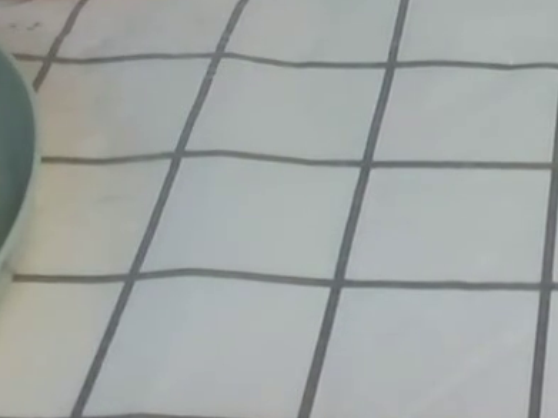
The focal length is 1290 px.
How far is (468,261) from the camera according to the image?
29.5 cm

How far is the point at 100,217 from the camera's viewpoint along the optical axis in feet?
1.077

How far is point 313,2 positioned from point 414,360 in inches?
5.43

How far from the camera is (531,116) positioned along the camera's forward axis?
1.073 feet

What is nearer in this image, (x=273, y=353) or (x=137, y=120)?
(x=273, y=353)

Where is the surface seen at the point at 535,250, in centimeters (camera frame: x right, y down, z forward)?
(5.8, 1.0, 29.4)

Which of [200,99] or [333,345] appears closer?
[333,345]

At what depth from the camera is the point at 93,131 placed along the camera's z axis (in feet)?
1.154

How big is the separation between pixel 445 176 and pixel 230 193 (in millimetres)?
53

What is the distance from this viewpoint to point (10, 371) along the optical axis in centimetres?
29.8

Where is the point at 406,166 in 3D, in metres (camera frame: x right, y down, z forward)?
(0.031, -0.011, 0.322)

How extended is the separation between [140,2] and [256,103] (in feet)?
0.207

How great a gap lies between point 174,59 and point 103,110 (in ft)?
0.084

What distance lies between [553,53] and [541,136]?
34mm

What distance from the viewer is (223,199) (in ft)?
1.065

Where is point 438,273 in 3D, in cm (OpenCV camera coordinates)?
(3.6, 1.5, 29.4)

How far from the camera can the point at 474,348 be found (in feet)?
0.908

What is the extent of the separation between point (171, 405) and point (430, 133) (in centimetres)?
9.7

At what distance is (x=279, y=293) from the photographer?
0.299m

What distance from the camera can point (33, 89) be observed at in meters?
0.369
